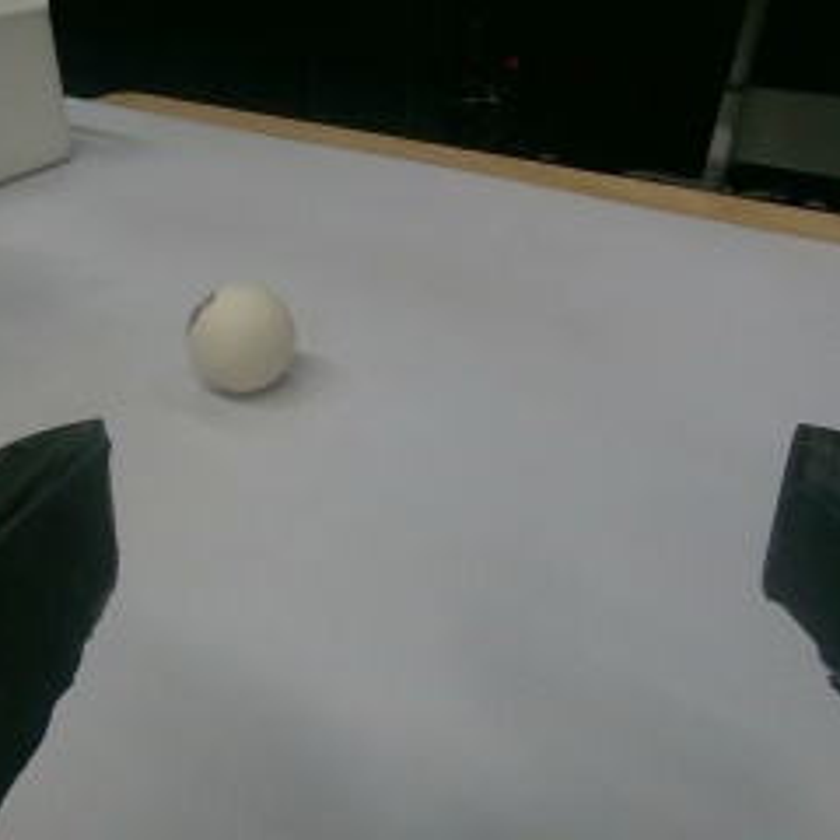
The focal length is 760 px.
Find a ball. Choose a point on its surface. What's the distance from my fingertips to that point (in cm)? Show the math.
Where the fingertips would meet: at (422, 463), depth ≈ 11.2 cm
Ball: at (243, 341), depth ≈ 26.5 cm
Forward = object depth - fingertip depth = 26.5 - 11.2 = 15.3 cm
Right of the fingertips ≈ -5.0 cm
Down from the fingertips ≈ -3.4 cm
Distance = √(forward² + right² + down²) = √(15.3² + (-5.0)² + (-3.4)²) = 16.5 cm
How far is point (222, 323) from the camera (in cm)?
26.3
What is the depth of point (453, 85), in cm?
186.8
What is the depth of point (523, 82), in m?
1.80
